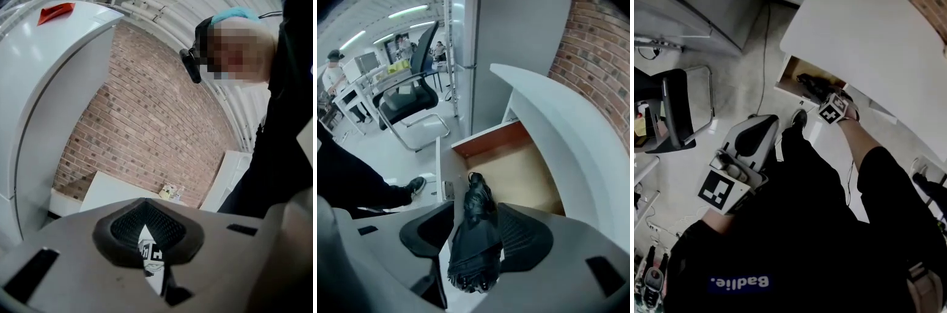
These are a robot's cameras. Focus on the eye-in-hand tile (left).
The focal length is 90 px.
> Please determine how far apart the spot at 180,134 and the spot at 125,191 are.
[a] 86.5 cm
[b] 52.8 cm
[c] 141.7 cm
[a] 86.5 cm
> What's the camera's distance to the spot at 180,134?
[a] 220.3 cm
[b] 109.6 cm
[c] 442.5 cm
[b] 109.6 cm
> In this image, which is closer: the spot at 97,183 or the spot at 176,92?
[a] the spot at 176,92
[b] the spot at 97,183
[b] the spot at 97,183
